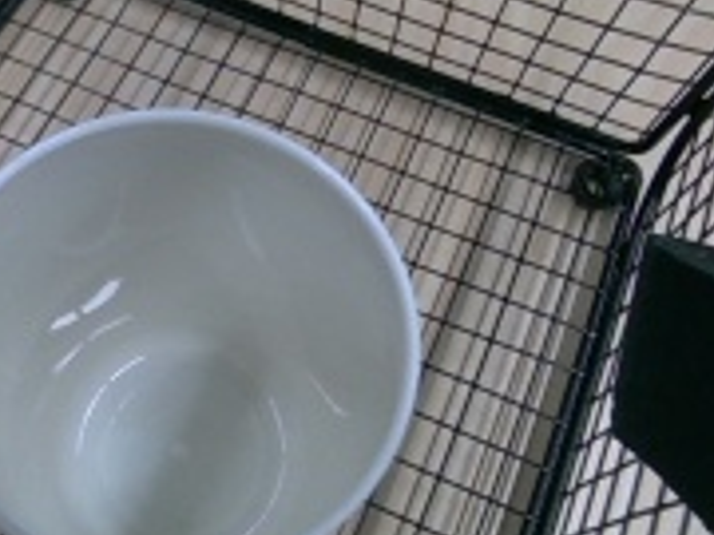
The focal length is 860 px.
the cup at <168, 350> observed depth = 9.1 inches
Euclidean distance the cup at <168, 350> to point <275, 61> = 4.1 inches
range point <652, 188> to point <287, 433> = 4.9 inches
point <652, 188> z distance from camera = 10.3 inches
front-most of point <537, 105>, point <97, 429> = point <97, 429>
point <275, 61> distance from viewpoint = 10.9 inches
